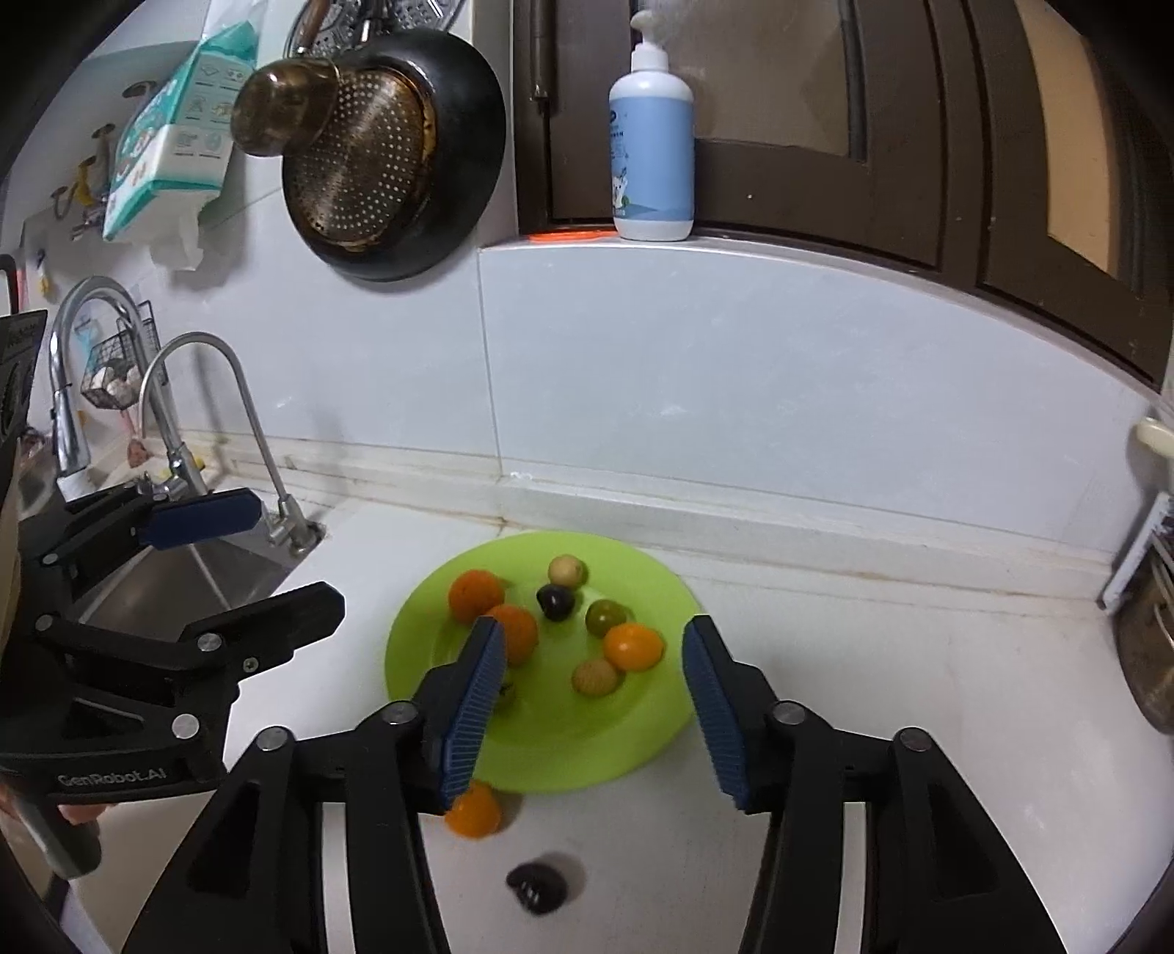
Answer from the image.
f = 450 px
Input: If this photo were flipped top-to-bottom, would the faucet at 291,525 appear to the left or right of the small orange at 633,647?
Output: Left.
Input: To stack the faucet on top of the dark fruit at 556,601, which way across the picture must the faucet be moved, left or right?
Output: Right.
